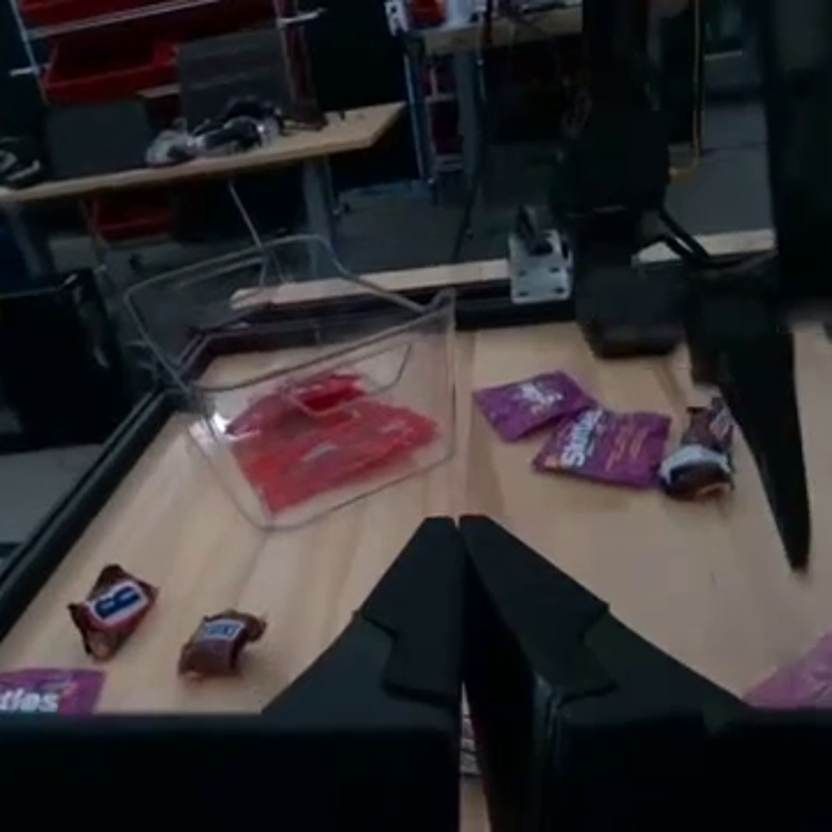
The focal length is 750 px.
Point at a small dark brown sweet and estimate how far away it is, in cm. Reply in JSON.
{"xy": [229, 627], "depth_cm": 35.0}
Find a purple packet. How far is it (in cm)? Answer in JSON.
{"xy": [523, 405], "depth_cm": 52.3}
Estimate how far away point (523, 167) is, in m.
3.213
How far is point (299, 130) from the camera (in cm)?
247.0
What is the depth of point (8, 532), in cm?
204.9
